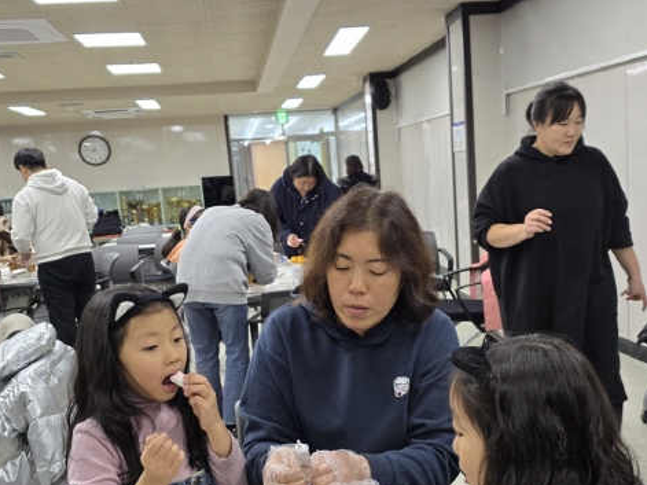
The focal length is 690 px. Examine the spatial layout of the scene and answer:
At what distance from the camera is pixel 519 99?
5.91 m

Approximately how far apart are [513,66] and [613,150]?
1.67 meters

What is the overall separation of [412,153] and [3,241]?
16.8ft

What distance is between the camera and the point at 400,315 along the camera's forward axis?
1447mm

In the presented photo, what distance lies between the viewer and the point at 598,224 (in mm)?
2529

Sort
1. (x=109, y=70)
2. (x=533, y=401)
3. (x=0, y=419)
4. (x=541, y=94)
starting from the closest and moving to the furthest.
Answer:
(x=533, y=401)
(x=0, y=419)
(x=541, y=94)
(x=109, y=70)

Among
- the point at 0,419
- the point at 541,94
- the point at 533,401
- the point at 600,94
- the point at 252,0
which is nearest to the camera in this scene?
the point at 533,401

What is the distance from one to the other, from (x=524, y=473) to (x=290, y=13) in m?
5.21

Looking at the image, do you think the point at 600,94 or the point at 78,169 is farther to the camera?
the point at 78,169

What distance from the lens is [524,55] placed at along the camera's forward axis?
5734 millimetres

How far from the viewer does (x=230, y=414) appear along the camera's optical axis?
3716mm

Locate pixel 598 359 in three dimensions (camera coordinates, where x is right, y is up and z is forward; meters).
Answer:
(1.04, -0.44, 2.57)

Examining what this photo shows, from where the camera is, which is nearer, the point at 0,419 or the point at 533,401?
the point at 533,401

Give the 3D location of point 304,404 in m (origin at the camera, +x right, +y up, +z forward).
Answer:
(-0.04, -0.33, 1.40)

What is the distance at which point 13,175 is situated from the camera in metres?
13.0

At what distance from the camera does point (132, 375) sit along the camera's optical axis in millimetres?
1335

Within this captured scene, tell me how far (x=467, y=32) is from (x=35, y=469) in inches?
208

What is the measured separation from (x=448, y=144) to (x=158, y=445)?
6874 millimetres

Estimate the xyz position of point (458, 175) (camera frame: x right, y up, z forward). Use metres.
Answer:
(1.30, 0.64, 6.70)

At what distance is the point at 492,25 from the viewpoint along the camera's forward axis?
241 inches

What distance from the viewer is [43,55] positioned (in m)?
7.22

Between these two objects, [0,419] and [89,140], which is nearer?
[0,419]

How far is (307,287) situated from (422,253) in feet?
0.82
